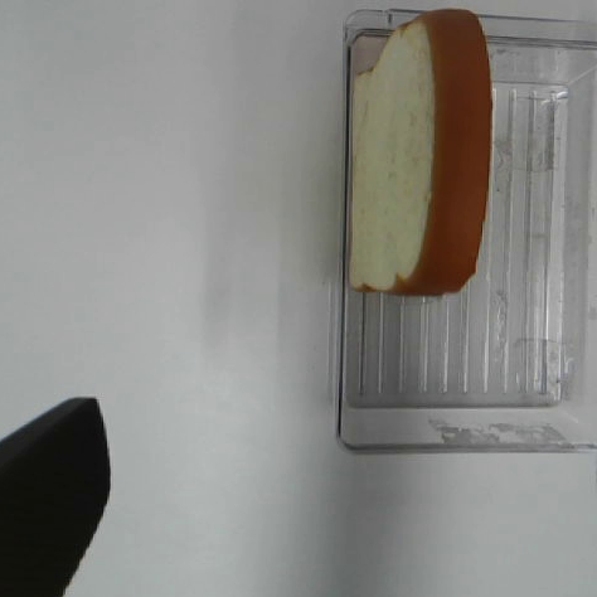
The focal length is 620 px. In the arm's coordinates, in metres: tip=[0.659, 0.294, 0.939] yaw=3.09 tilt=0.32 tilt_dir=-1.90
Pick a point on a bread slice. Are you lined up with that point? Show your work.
Bread slice: at (422, 103)
Spot straight below the gripper: (310, 311)
Gap right in the picture ≈ 0.030 m
Gap up in the picture ≈ 0.083 m
Picture right, in the arm's axes = (cos(yaw), sin(yaw)) = (cos(3.09), sin(3.09)) = (-0.999, 0.052)
Picture up, in the arm's axes = (-sin(yaw), cos(yaw)) = (-0.052, -0.999)
Move = gap right × picture right + gap up × picture up = 0.030 × (-0.999, 0.052) + 0.083 × (-0.052, -0.999) = (-0.034, -0.081) m
Goal = tip + move = (0.659, 0.294) + (-0.034, -0.081) = (0.625, 0.213) m
Length of the move = √((-0.034)² + (-0.081)²) = 0.088 m
Lined up (within 0.02 m)? 0.088 ≥ 0.02, so no
